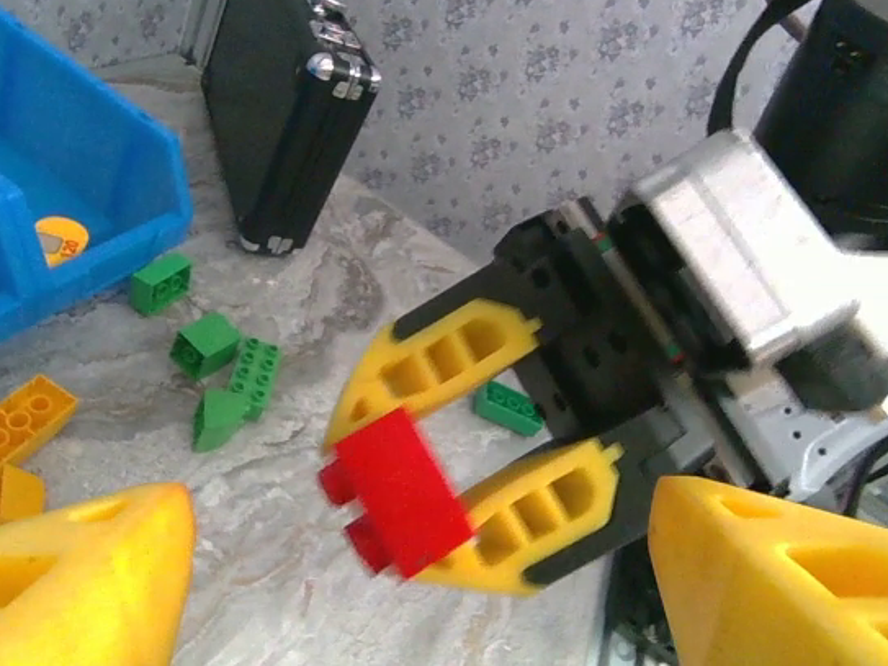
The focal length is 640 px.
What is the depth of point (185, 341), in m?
0.486
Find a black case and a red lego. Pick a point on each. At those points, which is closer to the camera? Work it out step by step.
Black case: pixel (291, 81), depth ≈ 52.3 cm
Red lego: pixel (414, 522), depth ≈ 14.6 cm
Depths: 14.6 < 52.3
Answer: red lego
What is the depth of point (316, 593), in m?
0.413
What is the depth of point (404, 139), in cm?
85.3
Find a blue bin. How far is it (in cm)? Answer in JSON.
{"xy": [0, 135], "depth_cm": 57.0}
